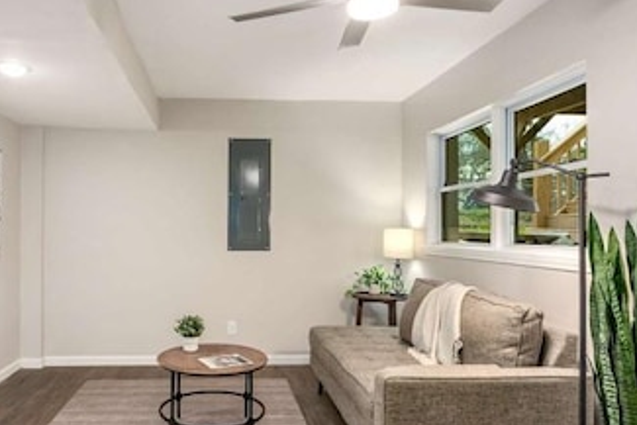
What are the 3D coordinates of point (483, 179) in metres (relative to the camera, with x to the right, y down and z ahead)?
(1.12, -0.22, 4.05)

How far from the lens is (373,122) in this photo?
5.11 meters

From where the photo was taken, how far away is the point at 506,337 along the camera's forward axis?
107 inches

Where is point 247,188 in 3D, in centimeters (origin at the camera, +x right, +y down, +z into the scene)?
(-65, -20, 484)

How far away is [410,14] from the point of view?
3.12 m

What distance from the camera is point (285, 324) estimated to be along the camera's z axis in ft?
15.8

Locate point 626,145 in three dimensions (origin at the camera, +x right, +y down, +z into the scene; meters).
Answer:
(1.24, -0.26, 2.49)

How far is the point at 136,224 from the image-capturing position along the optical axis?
4.65 meters

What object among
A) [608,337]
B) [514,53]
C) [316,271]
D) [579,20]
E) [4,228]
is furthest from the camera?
[316,271]

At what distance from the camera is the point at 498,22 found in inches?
130

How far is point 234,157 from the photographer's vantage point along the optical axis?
15.9 ft

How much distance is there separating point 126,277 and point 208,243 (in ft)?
2.57

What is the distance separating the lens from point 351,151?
5053 mm

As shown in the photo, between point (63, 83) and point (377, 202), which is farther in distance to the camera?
point (377, 202)

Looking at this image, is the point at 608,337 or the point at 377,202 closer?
the point at 608,337

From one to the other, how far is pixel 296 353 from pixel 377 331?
1101 millimetres

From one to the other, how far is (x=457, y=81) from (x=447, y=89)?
163mm

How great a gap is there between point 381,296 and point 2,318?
304 cm

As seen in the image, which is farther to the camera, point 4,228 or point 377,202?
point 377,202

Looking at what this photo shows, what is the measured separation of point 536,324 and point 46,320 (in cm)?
383

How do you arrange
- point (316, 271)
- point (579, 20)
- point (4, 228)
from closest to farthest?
1. point (579, 20)
2. point (4, 228)
3. point (316, 271)

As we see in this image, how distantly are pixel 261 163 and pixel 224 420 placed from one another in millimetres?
2353

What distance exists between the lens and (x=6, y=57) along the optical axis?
2711 millimetres
